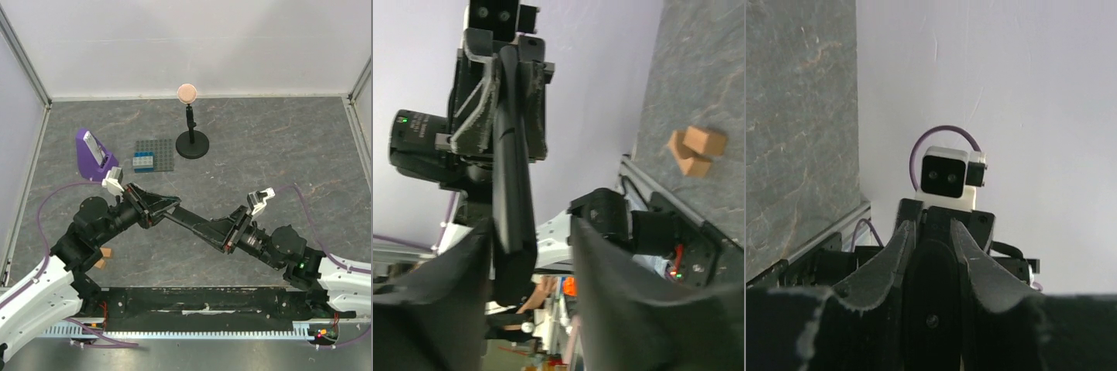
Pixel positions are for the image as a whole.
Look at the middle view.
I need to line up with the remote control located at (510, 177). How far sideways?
0.9 centimetres left, roughly.
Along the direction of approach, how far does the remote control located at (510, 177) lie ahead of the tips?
About 0.9 centimetres, forward only.
